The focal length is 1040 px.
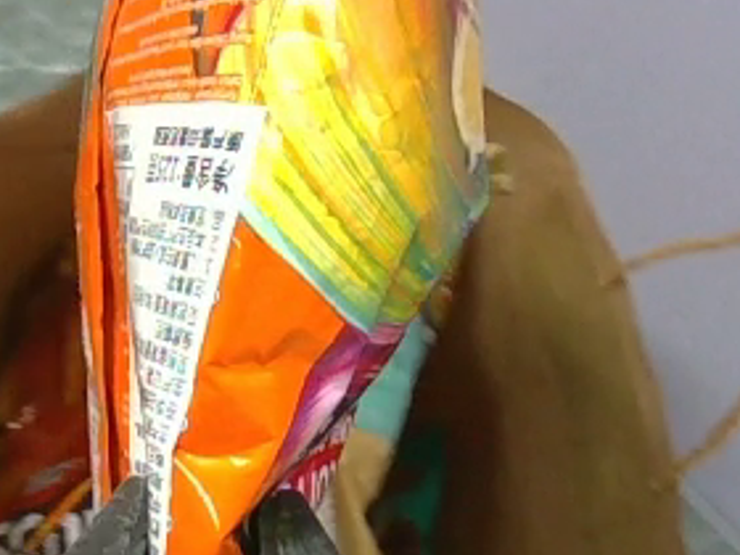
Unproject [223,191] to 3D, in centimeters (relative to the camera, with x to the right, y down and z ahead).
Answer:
(-1.5, -0.9, 10.9)

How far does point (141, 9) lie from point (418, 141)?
0.044m

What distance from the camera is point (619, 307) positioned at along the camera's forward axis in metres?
0.369

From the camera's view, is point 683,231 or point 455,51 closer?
point 455,51

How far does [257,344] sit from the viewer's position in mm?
108

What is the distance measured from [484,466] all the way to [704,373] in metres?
0.212

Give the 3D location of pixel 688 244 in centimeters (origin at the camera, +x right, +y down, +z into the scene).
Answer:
(16.0, -1.6, 54.8)

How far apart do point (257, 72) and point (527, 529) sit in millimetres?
323

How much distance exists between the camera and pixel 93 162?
0.145 meters

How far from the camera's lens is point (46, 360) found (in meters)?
0.456

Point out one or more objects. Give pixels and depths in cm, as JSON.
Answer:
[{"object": "orange-yellow chip bag", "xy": [294, 202], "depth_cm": 10.7}]

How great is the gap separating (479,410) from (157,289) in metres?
0.338

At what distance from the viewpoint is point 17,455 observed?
1.459ft

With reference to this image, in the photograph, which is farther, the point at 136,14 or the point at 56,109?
the point at 56,109

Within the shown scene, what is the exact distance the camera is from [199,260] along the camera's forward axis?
0.110 meters

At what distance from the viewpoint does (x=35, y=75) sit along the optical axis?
63.5cm

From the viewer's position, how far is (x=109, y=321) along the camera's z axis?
0.472 feet

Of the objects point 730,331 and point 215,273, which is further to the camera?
point 730,331
